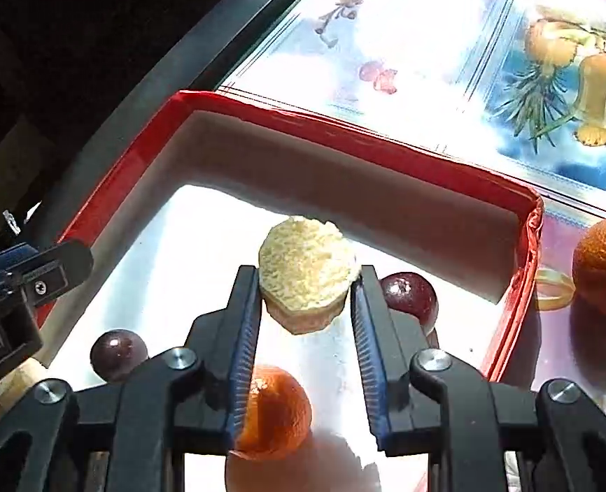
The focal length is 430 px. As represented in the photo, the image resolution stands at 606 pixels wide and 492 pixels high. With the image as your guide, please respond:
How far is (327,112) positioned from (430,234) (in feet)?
0.318

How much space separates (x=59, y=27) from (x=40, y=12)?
0.101 m

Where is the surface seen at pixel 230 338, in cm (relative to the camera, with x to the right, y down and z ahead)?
(-1.5, 2.0, 8.9)

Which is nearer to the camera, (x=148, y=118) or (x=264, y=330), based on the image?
(x=264, y=330)

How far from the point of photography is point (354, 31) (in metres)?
0.255

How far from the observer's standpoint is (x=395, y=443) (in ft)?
0.224

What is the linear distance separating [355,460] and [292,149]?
0.480ft

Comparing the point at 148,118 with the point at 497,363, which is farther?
the point at 148,118

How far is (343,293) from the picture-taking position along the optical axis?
4.61 inches

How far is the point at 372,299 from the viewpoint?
4.13 inches

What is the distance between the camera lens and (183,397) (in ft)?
0.249

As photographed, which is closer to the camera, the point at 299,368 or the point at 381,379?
the point at 381,379

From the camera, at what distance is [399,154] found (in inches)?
6.85

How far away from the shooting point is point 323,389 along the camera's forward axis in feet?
0.540

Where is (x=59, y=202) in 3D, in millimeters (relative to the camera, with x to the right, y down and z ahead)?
(-170, -25, 266)

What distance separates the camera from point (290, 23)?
0.282m

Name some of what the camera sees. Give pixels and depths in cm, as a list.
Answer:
- pale banana slice (306, 270): 12.0 cm

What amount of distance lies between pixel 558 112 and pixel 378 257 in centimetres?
12.0
